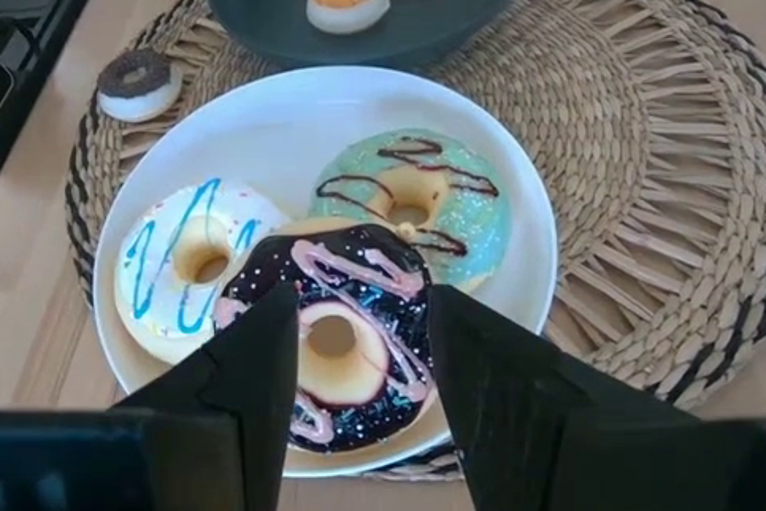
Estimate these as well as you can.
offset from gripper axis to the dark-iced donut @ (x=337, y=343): left 4 mm; down 37 mm
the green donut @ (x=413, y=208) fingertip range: 118 mm
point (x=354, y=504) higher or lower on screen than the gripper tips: lower
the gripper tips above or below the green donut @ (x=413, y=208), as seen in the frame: below
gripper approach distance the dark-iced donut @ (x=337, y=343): 49 mm
